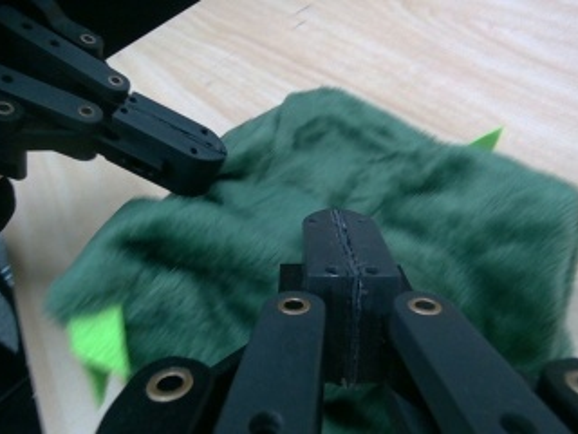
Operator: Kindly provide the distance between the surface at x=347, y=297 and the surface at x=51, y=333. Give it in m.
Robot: 0.214
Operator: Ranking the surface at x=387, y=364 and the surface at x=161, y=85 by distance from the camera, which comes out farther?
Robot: surface at x=161, y=85
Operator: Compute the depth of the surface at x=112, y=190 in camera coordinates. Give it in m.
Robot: 0.290
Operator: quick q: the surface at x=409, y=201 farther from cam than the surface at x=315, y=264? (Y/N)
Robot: Y
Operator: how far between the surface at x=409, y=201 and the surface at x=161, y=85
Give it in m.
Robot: 0.303
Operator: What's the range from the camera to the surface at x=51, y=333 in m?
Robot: 0.226
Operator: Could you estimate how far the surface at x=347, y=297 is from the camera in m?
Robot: 0.079
